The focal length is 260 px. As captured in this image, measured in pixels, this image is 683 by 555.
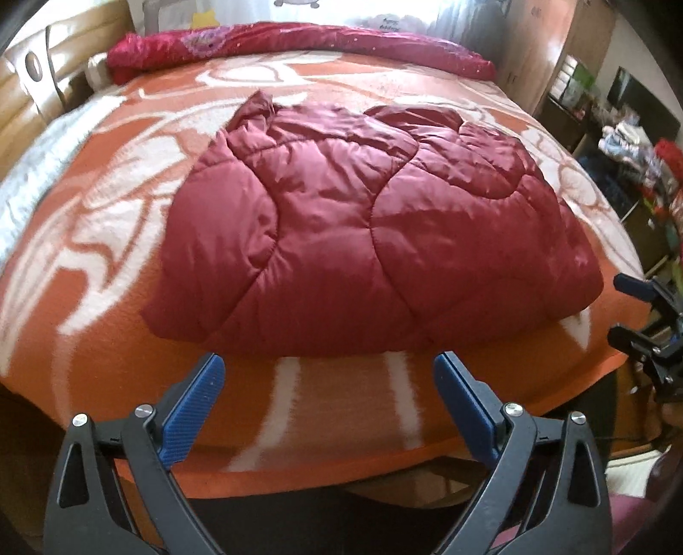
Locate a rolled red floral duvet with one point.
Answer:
(298, 46)

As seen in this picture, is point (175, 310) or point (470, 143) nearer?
point (175, 310)

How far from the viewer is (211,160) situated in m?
0.188

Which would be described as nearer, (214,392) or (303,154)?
(214,392)

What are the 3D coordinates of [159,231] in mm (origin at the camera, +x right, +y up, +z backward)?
(-213, 55, -254)

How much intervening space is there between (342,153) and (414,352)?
0.183 m

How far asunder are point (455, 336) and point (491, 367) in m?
0.092

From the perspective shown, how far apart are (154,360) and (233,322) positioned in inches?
4.82

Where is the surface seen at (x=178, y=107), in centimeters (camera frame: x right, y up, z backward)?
(-37.5, 40.1, -43.5)

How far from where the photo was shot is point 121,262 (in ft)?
0.744

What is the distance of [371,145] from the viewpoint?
8.43 inches

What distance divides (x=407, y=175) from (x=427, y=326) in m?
0.116

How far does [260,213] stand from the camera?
164mm

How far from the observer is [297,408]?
0.201 meters

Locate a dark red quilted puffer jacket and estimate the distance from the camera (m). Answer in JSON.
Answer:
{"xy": [354, 222], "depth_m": 0.165}

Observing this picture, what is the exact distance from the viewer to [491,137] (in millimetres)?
280

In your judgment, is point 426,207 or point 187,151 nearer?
point 426,207

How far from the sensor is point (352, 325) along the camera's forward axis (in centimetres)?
15.6

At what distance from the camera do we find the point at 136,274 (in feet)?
0.729
